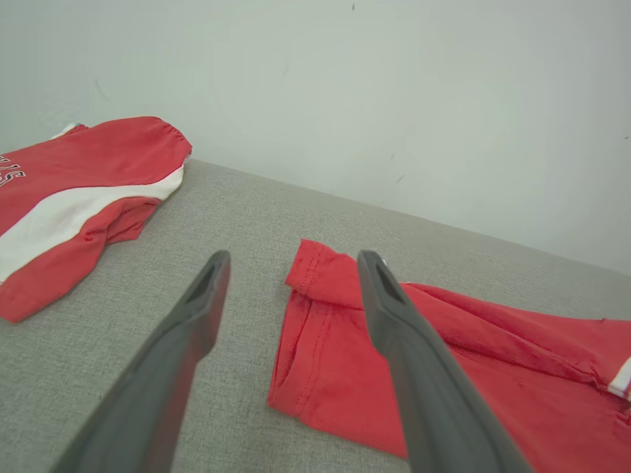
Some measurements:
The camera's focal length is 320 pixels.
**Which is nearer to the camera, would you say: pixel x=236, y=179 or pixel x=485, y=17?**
pixel x=236, y=179

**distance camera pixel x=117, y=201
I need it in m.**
about 0.231 metres

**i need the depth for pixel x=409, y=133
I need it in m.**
about 0.577 metres

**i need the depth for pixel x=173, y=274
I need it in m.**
about 0.232 metres

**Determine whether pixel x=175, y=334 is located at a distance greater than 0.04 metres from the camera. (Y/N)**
Y

